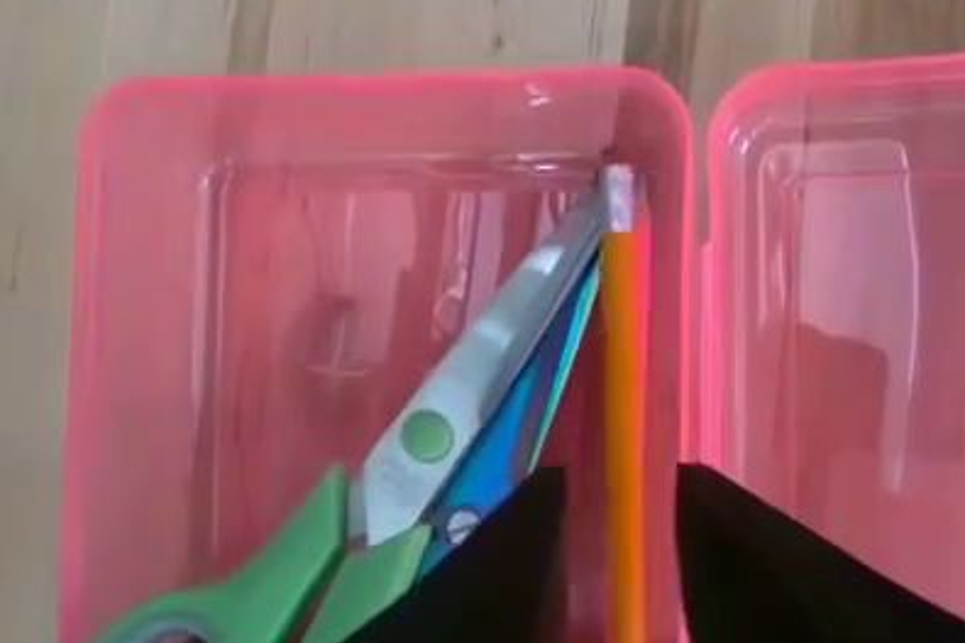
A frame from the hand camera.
Input: tcp to the orange pencil at (626, 443) along the approach axis, how far
(in m) Digits only.
Output: 0.049
